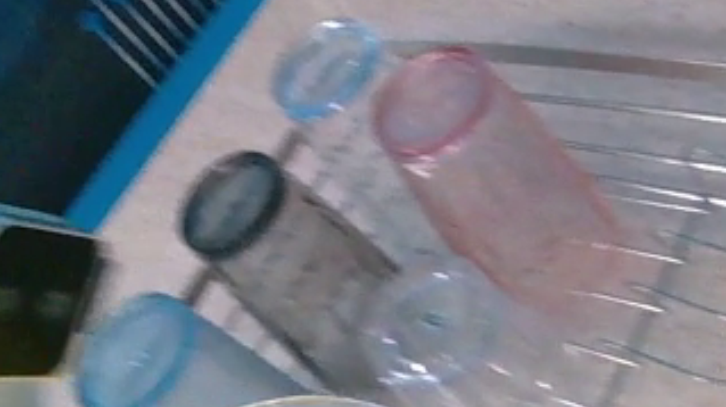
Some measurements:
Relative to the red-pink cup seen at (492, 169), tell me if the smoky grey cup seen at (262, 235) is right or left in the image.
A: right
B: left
B: left

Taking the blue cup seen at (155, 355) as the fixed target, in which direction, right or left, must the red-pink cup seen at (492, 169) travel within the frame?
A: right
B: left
B: left

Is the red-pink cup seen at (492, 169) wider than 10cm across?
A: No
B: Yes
A: No

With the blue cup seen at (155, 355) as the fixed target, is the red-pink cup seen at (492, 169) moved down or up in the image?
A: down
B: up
A: down

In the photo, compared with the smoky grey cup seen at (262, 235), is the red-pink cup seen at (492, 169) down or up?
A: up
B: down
A: up

